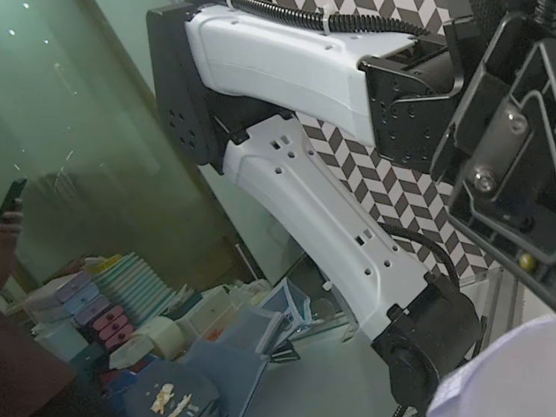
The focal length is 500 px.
(1) the spot at 302,344 further from lens than the spot at 208,86
Answer yes or no.
Solution: yes
(2) Which one is closer to the lens, the spot at 421,51 or the spot at 257,16, in this image?
Solution: Going with the spot at 421,51.
(3) Is the spot at 189,72 or the spot at 323,100 the nearer one?
Solution: The spot at 323,100, it seems.
